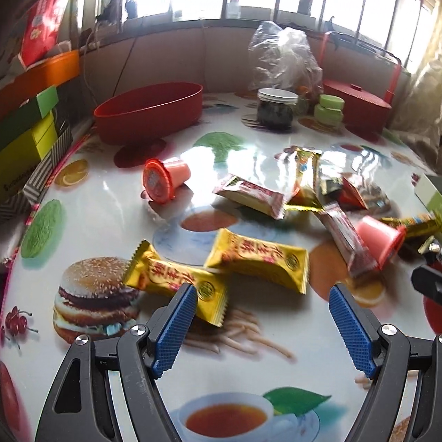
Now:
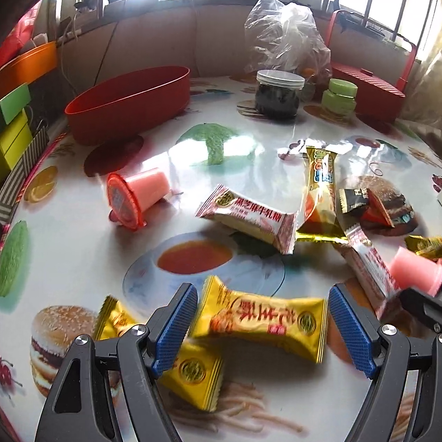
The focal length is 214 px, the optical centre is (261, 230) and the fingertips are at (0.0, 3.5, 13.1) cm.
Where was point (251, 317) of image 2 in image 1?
[250, 250]
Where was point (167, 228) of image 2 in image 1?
[188, 203]
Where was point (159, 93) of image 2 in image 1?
[178, 105]
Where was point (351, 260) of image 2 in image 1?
[327, 225]
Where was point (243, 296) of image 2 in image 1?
[245, 238]
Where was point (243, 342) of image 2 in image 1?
[244, 277]
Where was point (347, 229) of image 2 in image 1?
[326, 204]
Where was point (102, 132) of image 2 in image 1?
[129, 134]
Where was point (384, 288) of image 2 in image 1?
[352, 243]
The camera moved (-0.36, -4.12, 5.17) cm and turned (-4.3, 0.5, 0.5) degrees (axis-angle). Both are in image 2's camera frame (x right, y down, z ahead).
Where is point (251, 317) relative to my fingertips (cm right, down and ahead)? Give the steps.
Match in image 1: (250, 250)
Lens distortion: small
Without the rotation = (250, 250) rotated by (4.3, -0.5, -0.5) degrees = (248, 234)
Parallax in y = 234 - 317 = -83 px
Pixels from centre = 234 - 230 = 4 px
Depth = (focal length * move down - pixels from centre * move ahead) / parallax = (214 * (-4.12) - 4 * 5.17) / (-83) = (-881.68 - 20.68) / (-83) = -902.36 / (-83) = 10.9 cm
Right of the camera ~ -0.5 cm
Down from the camera ~ 4.6 cm
From the fingertips = (right, down, depth) - fingertips = (-0.5, 4.6, 10.9) - (0.0, 3.5, 13.1) = (-0.5, 1.1, -2.2) cm
Between the fingers? yes
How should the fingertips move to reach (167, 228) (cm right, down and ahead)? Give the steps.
Match in image 1: (188, 203)
Lens distortion: small
Without the rotation = (188, 203) rotated by (4.3, -0.5, -0.5) degrees = (185, 187)
Parallax in y = 187 - 228 = -41 px
Pixels from centre = 187 - 230 = -43 px
Depth = (focal length * move down - pixels from centre * move ahead) / parallax = (214 * (-4.12) - (-43) * 5.17) / (-41) = (-881.68 - (-222.31)) / (-41) = -659.37 / (-41) = 16.1 cm
Right of the camera ~ -7.5 cm
Down from the camera ~ -0.2 cm
From the fingertips = (right, down, depth) - fingertips = (-7.5, -0.2, 16.1) - (0.0, 3.5, 13.1) = (-7.5, -3.7, 3.0) cm
Between the fingers? no
